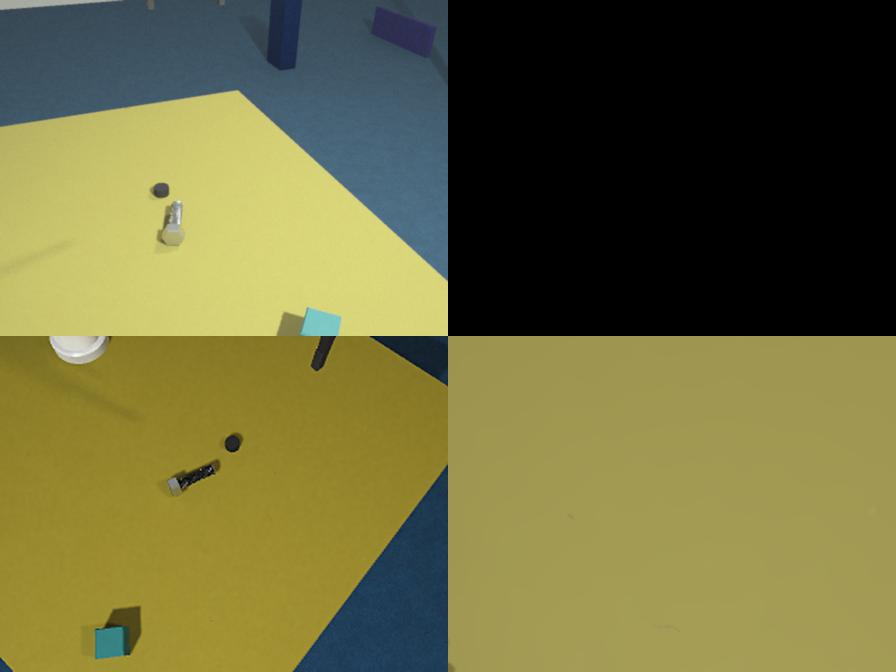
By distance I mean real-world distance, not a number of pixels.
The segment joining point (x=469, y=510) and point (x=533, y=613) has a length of 5.6 centimeters.
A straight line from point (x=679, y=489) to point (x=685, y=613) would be 5.8 centimeters long.
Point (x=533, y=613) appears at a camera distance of 39.0 centimeters.
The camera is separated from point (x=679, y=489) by 39.1 centimeters.
